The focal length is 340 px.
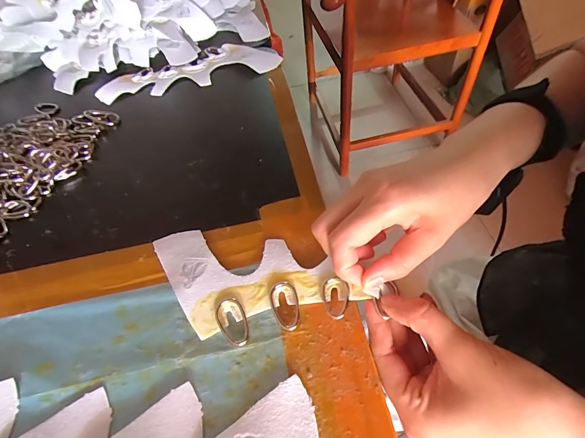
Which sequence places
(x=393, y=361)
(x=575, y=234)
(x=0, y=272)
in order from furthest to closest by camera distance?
(x=575, y=234), (x=0, y=272), (x=393, y=361)

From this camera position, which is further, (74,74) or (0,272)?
(74,74)

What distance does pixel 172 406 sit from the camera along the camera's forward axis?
203 millimetres

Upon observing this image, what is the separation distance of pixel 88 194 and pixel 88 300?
0.386 ft

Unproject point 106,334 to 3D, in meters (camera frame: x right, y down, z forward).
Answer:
(-0.133, 0.083, 0.239)

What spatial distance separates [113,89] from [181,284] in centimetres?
29.9

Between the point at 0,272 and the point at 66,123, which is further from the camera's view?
the point at 66,123

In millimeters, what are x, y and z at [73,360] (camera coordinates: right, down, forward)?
(-149, 96, 229)

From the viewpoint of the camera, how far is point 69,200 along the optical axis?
32.4 cm

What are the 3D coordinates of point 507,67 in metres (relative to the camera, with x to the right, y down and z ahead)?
(0.843, -0.596, 1.329)

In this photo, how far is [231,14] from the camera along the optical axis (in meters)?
0.512

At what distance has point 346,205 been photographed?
219 mm

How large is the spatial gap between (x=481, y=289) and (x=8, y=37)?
66.3cm

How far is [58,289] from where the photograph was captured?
10.41 inches

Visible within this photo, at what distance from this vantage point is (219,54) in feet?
1.485

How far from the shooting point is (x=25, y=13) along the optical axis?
44.6cm

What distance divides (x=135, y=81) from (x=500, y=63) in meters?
1.432

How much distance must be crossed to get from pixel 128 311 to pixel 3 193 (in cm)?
20.2

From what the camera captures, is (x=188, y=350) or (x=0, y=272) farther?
(x=0, y=272)

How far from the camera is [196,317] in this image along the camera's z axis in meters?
0.235

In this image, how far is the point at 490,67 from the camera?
133.4 cm

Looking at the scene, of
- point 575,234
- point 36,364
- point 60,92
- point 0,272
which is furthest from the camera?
point 60,92
